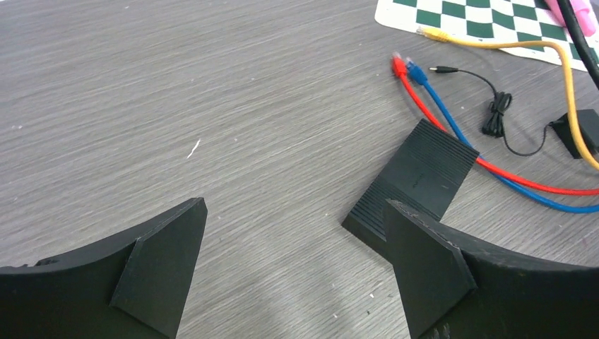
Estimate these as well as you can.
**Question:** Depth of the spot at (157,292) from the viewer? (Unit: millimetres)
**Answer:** 100

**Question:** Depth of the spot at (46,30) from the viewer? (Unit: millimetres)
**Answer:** 376

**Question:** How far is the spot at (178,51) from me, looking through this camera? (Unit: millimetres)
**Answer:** 374

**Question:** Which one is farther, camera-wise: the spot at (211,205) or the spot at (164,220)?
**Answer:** spot at (211,205)

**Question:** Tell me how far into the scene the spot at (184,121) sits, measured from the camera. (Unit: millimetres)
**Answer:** 322

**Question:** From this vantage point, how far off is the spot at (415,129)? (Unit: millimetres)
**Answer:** 306

